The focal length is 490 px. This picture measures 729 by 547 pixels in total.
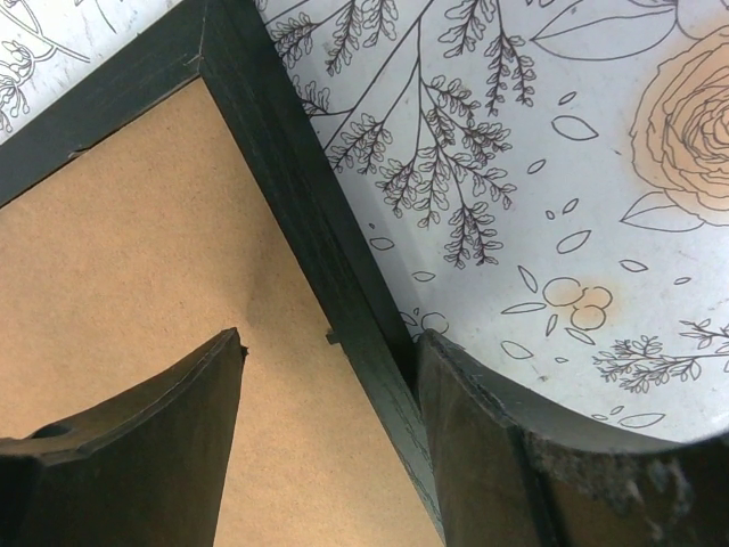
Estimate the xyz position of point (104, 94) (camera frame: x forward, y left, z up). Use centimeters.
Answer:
(14.3, 7.9, 5.4)

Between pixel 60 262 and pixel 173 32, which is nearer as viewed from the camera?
pixel 173 32

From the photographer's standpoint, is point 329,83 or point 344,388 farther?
point 344,388

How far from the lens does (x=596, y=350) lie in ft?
0.447

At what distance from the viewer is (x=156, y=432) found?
77 mm

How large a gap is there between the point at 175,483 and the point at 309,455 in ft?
0.343

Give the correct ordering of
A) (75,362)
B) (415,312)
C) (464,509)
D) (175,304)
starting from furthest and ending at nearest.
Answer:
(75,362) → (175,304) → (415,312) → (464,509)

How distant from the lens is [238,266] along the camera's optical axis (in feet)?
0.512

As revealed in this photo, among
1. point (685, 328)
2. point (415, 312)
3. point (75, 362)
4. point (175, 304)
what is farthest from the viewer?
point (75, 362)

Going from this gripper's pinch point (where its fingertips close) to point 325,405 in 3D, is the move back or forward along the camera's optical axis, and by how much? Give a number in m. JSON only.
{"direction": "forward", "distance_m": 0.022}

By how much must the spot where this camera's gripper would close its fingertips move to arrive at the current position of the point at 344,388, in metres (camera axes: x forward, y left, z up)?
(0.016, -0.004, -0.018)

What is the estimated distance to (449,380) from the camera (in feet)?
0.355

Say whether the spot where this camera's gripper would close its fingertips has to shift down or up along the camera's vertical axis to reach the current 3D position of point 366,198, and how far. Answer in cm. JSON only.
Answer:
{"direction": "up", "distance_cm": 4.1}

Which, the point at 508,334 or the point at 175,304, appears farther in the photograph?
the point at 175,304

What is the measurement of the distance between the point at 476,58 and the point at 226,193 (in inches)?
3.08

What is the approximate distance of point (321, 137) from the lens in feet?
0.440

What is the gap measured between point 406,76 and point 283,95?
0.107 ft

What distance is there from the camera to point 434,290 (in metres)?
0.144

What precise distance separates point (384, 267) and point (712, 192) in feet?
0.260

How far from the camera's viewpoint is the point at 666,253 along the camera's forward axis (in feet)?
0.393

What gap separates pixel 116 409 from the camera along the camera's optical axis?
8.4cm

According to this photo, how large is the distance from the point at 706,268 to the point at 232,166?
123 millimetres

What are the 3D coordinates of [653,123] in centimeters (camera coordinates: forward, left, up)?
(10.9, -6.1, 3.2)

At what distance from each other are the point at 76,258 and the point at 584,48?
0.175 metres

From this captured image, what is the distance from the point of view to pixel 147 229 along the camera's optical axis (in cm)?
16.1

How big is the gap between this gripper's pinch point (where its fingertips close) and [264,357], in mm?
33

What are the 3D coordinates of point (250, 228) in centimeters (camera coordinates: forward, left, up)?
(14.9, 3.5, 1.4)
